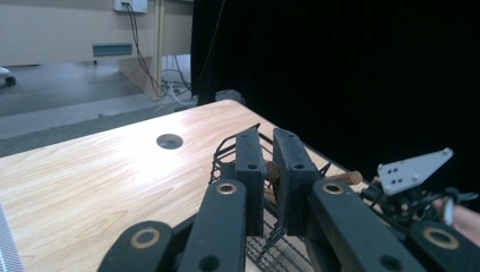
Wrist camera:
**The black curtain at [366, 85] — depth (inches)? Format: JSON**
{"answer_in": 43.4}

